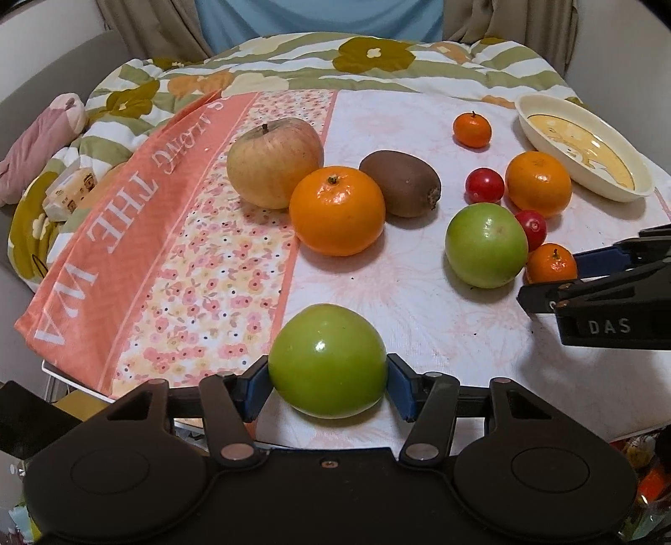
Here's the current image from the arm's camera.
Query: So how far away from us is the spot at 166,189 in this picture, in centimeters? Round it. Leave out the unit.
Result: 24
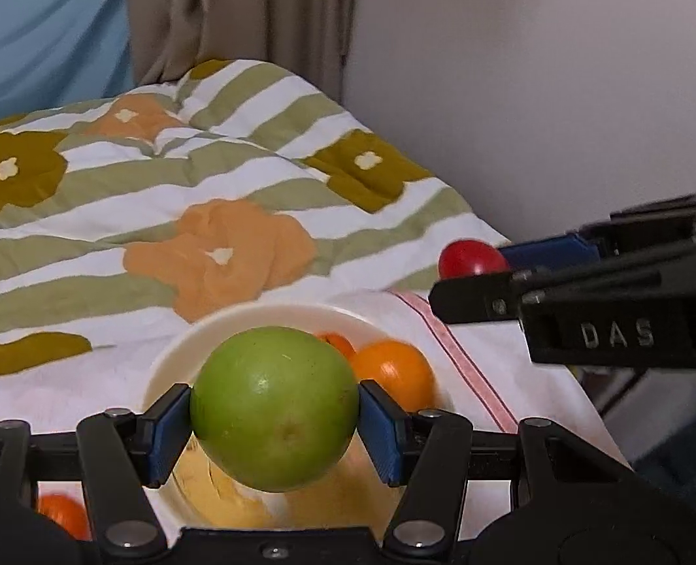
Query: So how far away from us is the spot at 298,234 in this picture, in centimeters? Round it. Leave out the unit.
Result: 74
